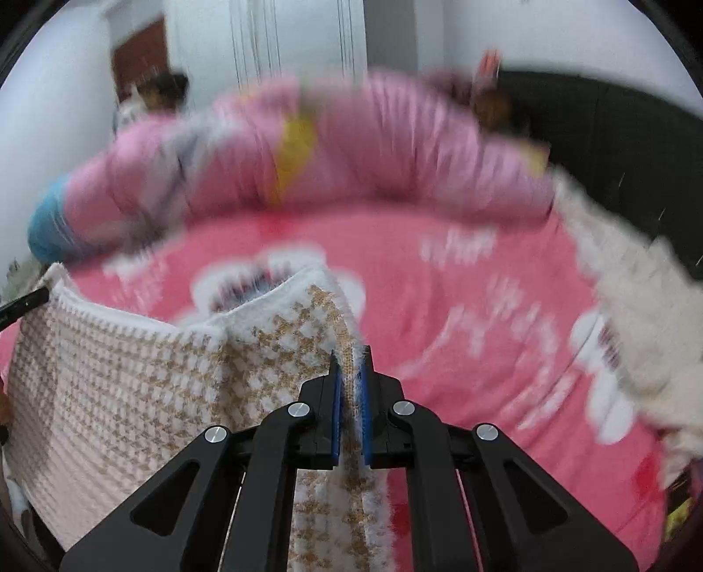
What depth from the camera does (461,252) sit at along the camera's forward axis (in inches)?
13.54

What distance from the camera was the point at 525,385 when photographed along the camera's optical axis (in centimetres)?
19.5

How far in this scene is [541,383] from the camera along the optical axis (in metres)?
0.192

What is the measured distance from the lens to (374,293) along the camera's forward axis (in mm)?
296

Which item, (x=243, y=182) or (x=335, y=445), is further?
(x=243, y=182)

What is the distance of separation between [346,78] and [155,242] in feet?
1.639

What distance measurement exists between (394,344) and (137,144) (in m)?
0.603

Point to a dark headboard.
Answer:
(615,132)

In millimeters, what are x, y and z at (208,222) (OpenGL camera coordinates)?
(-283, 139, -486)

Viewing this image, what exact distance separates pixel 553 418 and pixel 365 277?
255mm

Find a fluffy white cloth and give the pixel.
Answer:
[624,282]

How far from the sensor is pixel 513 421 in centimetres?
17.4

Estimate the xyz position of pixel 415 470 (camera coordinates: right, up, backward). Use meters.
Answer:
(0.016, -0.043, -0.053)

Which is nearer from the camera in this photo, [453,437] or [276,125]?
[453,437]

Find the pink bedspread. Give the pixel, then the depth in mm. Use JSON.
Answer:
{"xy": [462, 352], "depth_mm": 223}

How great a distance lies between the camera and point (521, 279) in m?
0.298

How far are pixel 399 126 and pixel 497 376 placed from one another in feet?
1.274

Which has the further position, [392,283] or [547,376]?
[392,283]

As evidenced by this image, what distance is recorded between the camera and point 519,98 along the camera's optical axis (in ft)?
2.021

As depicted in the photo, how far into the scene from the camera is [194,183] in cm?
43.7
